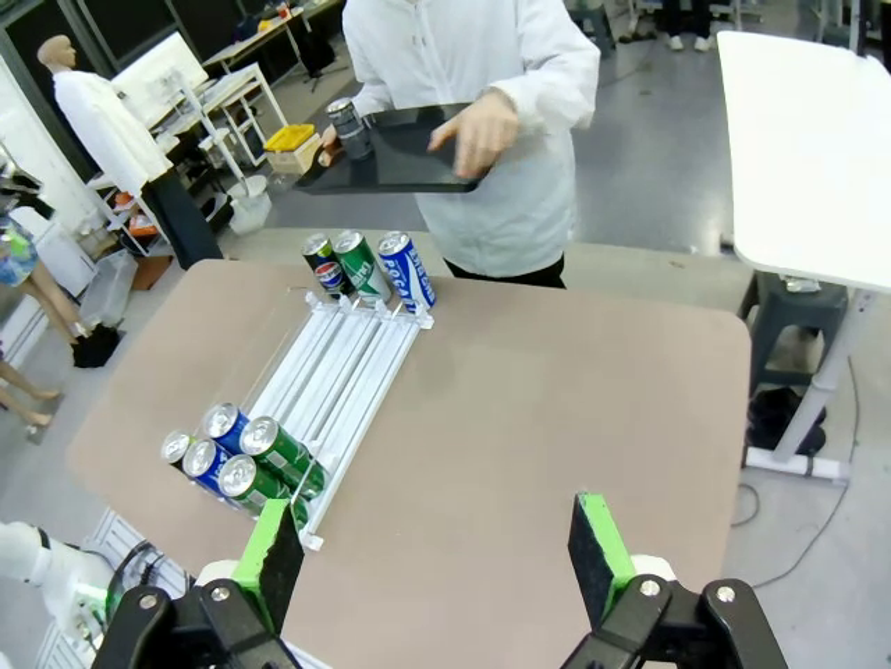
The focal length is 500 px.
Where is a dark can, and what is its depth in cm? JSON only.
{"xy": [316, 250], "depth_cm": 78.6}
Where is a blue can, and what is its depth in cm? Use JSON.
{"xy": [224, 421], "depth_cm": 57.3}
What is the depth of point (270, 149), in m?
3.106
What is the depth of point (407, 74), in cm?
73.3
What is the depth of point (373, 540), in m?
0.581
